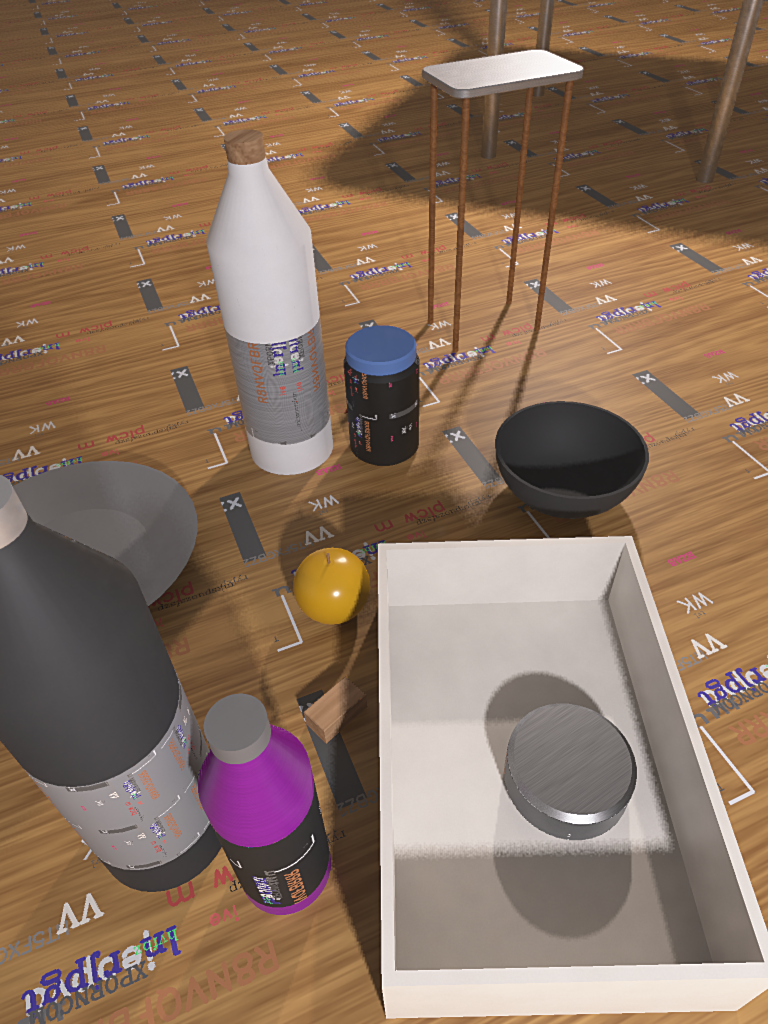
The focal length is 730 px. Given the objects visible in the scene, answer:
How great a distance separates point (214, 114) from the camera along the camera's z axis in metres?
1.57

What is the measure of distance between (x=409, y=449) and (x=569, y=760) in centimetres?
35.9

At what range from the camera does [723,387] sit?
2.731 feet

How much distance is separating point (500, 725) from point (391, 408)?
0.31 m

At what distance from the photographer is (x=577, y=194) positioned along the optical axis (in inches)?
48.02

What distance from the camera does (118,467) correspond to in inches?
28.88

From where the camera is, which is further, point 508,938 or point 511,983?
point 508,938

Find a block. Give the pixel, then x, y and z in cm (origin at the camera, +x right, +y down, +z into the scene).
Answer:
[335, 709], at (-3.6, 14.5, 53.9)

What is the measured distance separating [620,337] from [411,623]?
51.0 centimetres

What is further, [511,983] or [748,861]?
[748,861]

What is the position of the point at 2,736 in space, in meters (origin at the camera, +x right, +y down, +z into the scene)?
(-0.174, 0.103, 0.335)

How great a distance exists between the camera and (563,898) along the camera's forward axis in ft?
1.51

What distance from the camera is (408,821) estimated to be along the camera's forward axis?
0.50 m

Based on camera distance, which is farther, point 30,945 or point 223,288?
point 223,288

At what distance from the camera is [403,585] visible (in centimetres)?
60.5

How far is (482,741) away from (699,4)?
2457 millimetres

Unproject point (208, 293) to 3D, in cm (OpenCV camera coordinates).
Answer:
(-24.5, -30.5, 102.3)

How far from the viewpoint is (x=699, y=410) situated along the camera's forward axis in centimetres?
80.4
